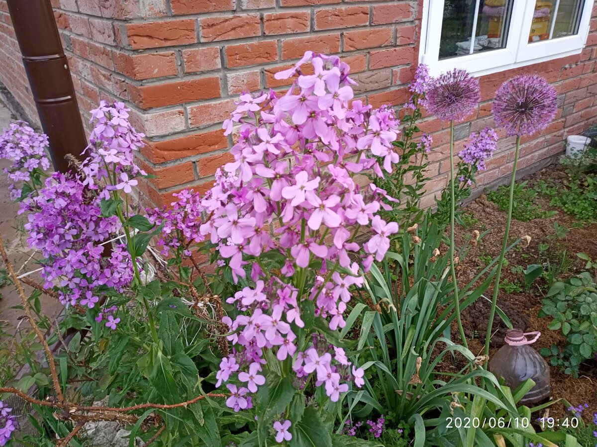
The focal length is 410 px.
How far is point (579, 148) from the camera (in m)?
3.859
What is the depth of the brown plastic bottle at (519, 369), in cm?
172.9
